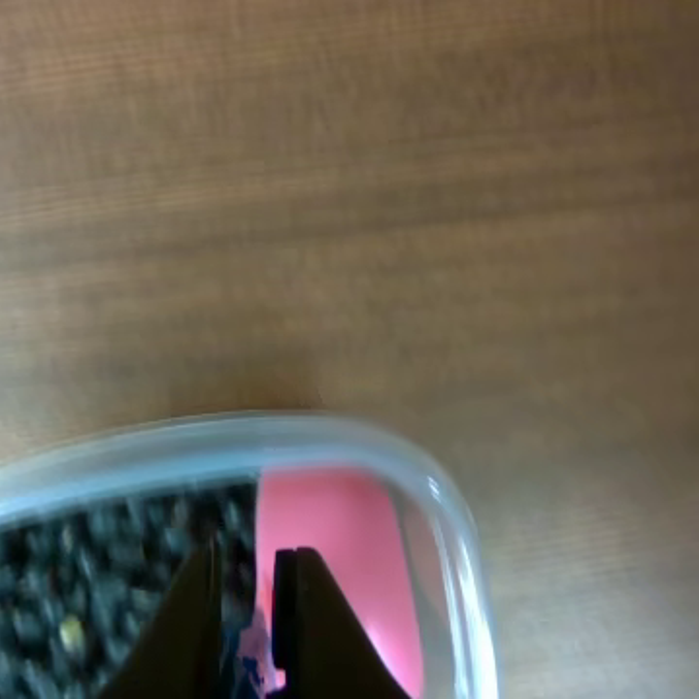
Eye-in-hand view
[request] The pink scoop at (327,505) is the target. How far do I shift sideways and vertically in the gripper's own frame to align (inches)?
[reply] Shift 0.7 in right and 1.4 in down.
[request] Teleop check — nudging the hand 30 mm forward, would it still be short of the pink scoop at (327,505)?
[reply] Yes.
